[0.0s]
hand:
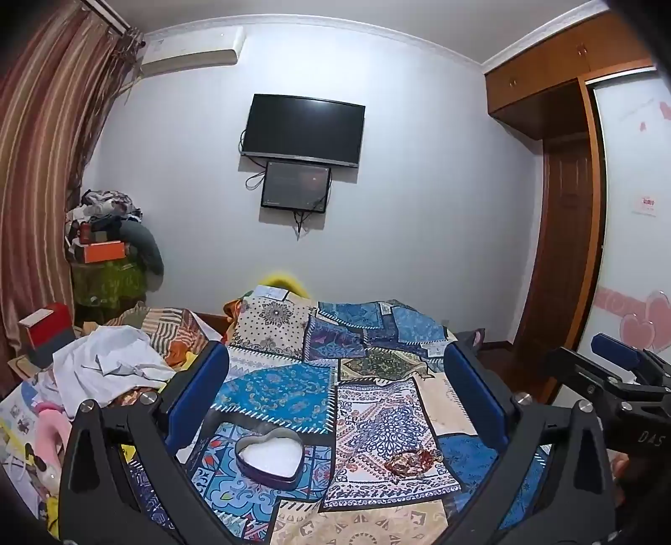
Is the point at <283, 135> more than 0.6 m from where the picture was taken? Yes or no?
yes

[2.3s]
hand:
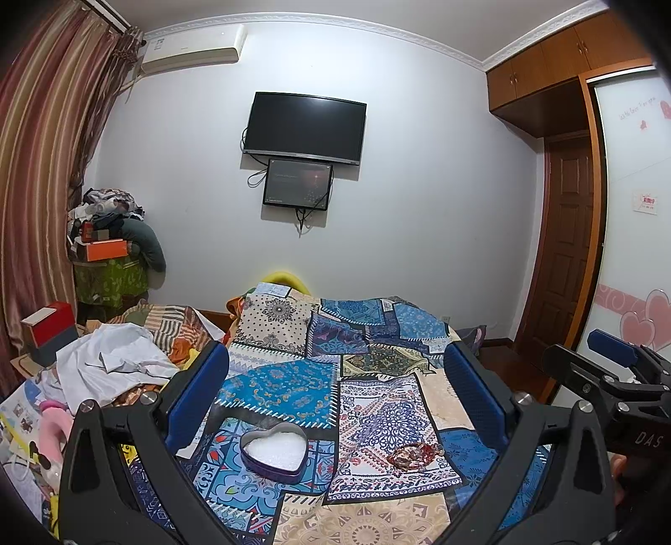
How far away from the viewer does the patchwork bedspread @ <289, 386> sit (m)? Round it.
0.5 m

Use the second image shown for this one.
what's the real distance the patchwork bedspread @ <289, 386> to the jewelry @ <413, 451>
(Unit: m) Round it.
0.3 m

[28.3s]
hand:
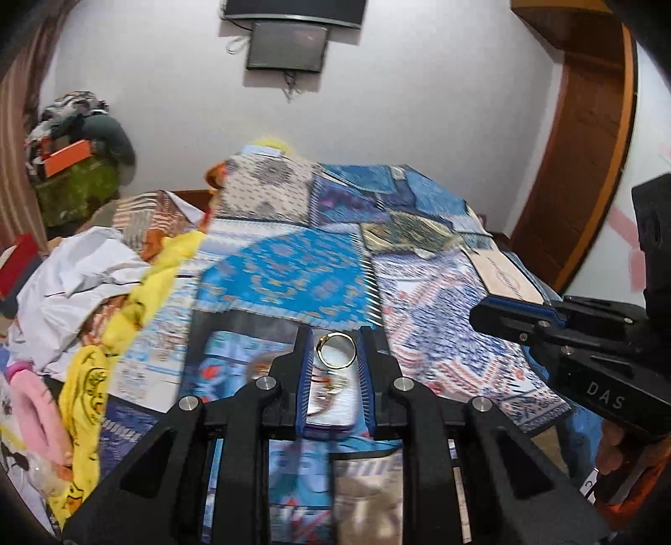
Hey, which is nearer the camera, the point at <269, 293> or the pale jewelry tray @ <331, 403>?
the pale jewelry tray @ <331, 403>

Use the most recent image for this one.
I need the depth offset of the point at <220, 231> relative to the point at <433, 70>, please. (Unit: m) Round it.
-0.6 m

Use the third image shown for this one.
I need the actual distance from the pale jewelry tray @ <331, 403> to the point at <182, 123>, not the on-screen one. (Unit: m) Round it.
1.5 m

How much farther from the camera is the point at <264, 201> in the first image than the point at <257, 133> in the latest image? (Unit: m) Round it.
0.2 m

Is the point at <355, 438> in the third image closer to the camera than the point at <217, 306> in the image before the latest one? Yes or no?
yes

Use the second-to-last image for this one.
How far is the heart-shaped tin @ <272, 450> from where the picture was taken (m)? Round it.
0.3 m

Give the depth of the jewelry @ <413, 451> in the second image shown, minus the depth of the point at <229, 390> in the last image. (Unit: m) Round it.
0.1 m

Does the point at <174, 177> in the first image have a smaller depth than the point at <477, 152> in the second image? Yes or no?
yes

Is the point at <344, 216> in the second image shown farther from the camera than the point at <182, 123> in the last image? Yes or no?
yes

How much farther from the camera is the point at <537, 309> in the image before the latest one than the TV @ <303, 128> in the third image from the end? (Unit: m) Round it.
0.3 m

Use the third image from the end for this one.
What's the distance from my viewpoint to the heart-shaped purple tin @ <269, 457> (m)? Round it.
0.3 m

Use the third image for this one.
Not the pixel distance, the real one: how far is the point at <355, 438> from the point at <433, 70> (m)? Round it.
1.7 m

